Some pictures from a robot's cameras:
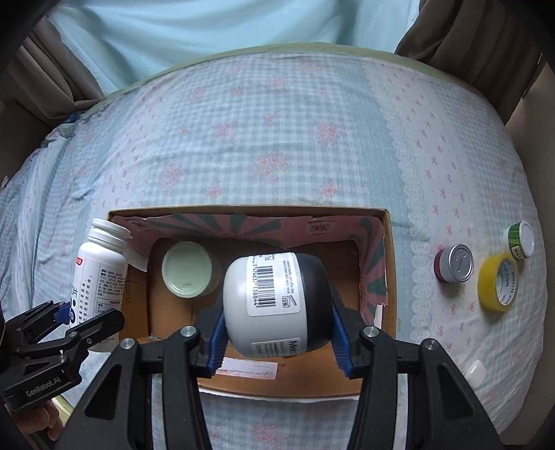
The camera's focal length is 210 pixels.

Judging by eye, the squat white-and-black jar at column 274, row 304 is 3 in from the camera.
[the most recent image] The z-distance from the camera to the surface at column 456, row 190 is 10 in.
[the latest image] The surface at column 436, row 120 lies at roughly 11 in from the camera.
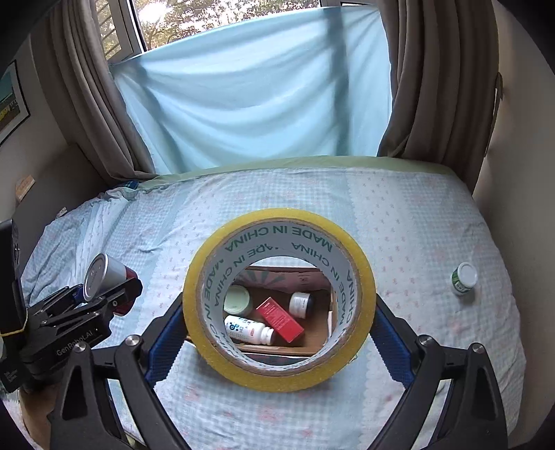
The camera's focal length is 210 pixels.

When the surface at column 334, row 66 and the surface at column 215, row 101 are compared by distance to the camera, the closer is the surface at column 334, row 66.
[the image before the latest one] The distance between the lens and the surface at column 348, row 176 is 11 in.
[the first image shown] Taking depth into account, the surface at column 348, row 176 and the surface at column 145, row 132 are 16 in apart.
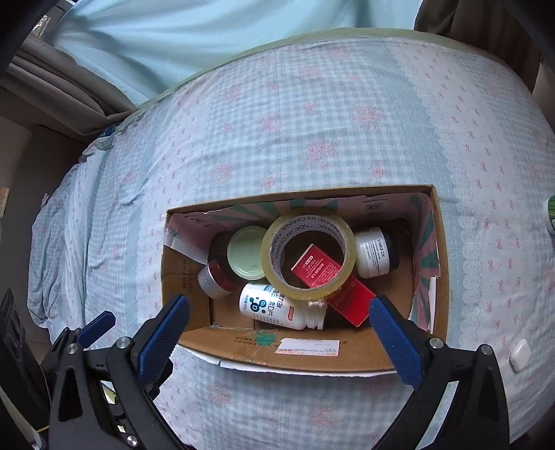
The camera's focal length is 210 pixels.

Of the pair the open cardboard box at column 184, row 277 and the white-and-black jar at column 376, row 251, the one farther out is the open cardboard box.
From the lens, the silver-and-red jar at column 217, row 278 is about 10 in away.
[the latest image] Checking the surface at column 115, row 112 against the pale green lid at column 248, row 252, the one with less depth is the pale green lid at column 248, row 252.
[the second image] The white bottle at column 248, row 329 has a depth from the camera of 15 in.
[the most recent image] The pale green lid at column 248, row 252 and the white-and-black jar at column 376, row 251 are 6 in apart.
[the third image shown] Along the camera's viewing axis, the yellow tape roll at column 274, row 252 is 9 in out.
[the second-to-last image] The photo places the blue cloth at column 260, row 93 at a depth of 30 in.
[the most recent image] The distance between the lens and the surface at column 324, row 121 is 12 in.
